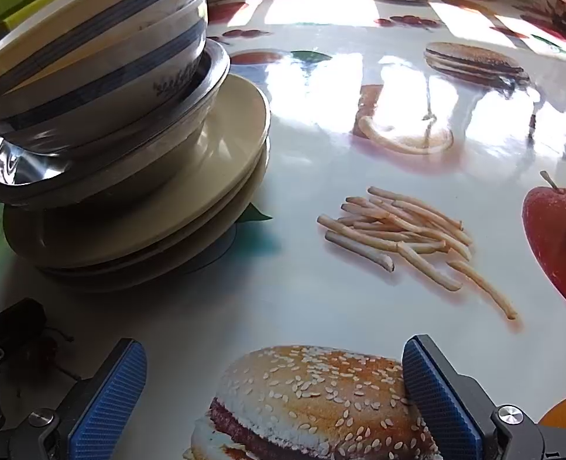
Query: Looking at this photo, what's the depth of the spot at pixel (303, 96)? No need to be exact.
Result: 23 cm.
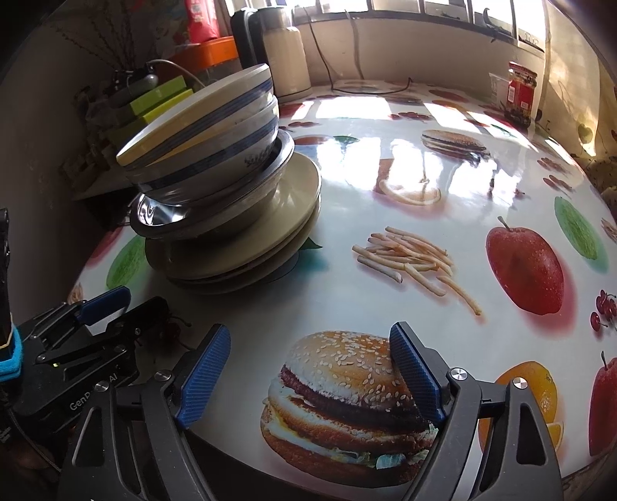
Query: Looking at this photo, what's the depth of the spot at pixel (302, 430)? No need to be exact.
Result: 10 cm.
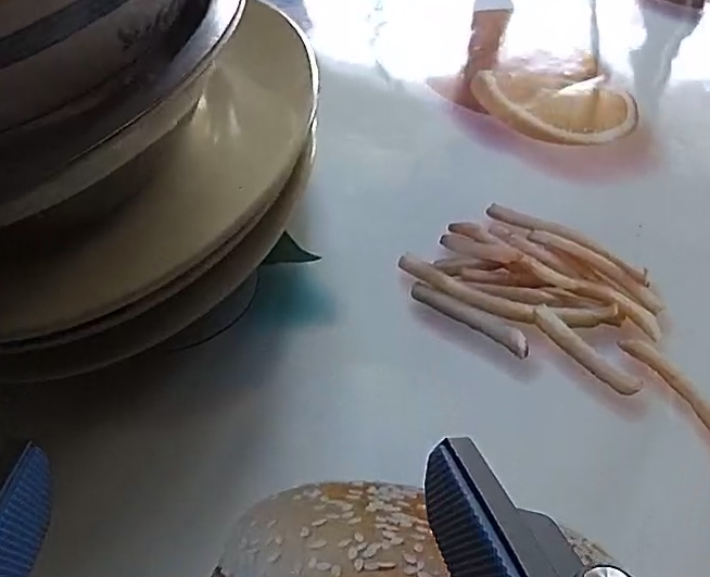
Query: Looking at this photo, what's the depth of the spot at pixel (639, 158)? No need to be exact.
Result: 19 cm.
